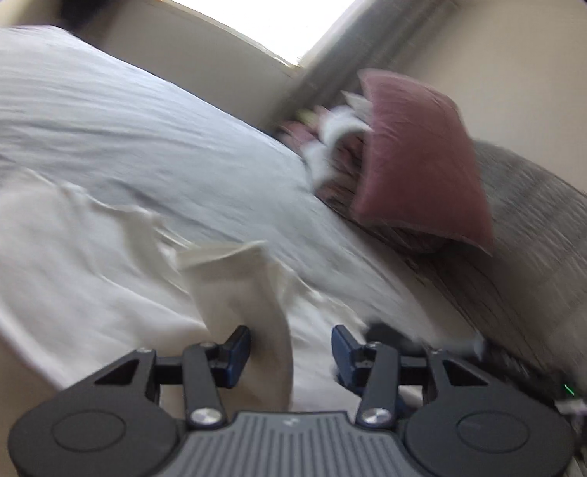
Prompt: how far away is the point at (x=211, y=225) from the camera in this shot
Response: Around 31.9 cm.

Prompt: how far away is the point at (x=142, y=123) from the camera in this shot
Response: Around 45.5 cm.

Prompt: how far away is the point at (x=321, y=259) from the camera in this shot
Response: Around 44.6 cm.

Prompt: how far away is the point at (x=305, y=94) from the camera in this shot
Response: Around 198.3 cm.

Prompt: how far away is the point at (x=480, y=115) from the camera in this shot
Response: Around 120.2 cm.

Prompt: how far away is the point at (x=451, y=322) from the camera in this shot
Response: Around 61.4 cm.

